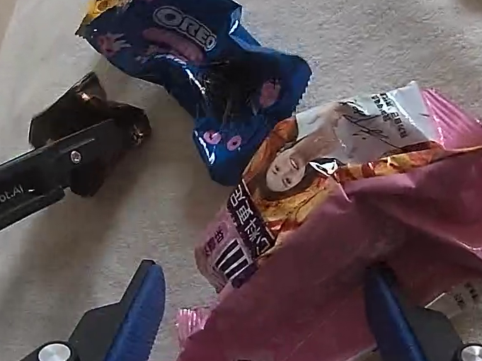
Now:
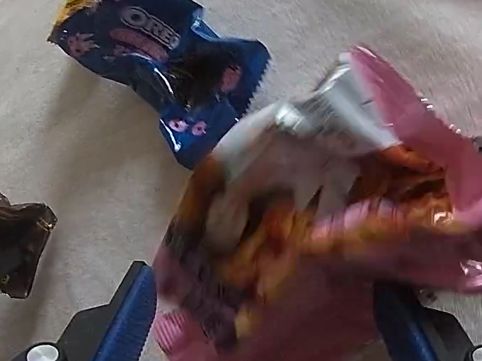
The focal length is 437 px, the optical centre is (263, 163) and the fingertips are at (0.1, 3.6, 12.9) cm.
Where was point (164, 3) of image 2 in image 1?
[201, 2]
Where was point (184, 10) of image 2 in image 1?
[222, 10]
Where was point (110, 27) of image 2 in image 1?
[142, 27]
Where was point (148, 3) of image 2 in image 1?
[183, 2]
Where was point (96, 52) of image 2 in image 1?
[127, 52]
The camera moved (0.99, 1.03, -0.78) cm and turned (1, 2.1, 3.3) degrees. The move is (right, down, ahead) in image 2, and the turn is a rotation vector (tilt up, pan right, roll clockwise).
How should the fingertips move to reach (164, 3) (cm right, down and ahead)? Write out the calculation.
Same point in image 1: (201, 2)
Lens distortion: too large to triangulate
Estimated depth ≈ 19.8 cm
Right of the camera ≈ -4.8 cm
Down from the camera ≈ -7.8 cm
Offset = (right, down, depth) - fingertips = (-4.8, -7.8, 19.8) - (0.1, 3.6, 12.9) = (-4.9, -11.4, 6.9) cm
Would the fingertips close on that exact spot? no
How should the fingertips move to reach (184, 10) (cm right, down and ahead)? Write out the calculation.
Same point in image 1: (222, 10)
Lens distortion: too large to triangulate
Estimated depth ≈ 20.0 cm
Right of the camera ≈ -3.8 cm
Down from the camera ≈ -7.4 cm
Offset = (right, down, depth) - fingertips = (-3.8, -7.4, 20.0) - (0.1, 3.6, 12.9) = (-3.9, -11.0, 7.1) cm
Would the fingertips close on that exact spot? no
